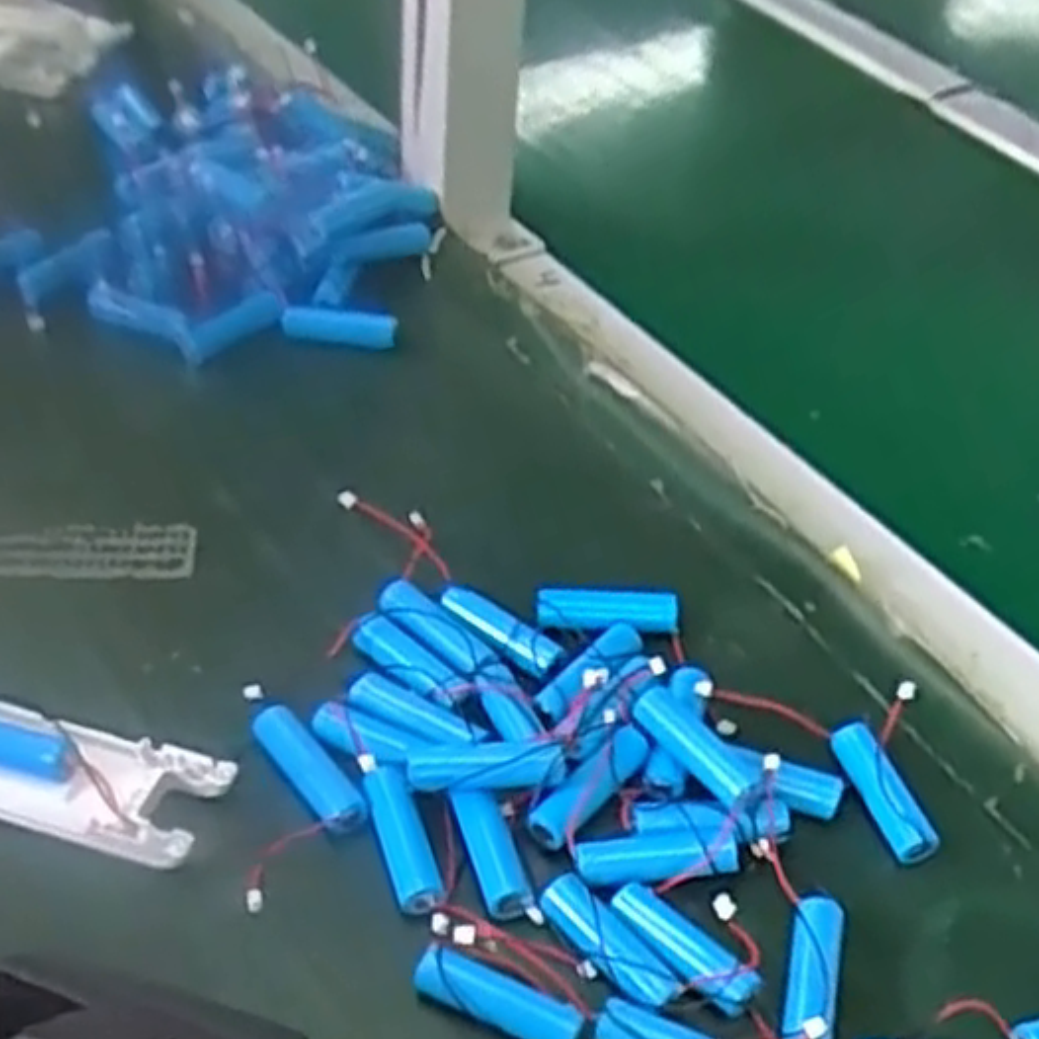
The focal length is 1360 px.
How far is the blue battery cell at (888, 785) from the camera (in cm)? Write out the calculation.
Edge pixels: (843, 726), (924, 859)
Actual size ≈ 5.2 cm
Apparent size = √((924 - 843)² + (859 - 726)²) = 156 px
Distance = focal length × actual size / apparent size = 1360 × 5.2 / 156 = 45.3 cm
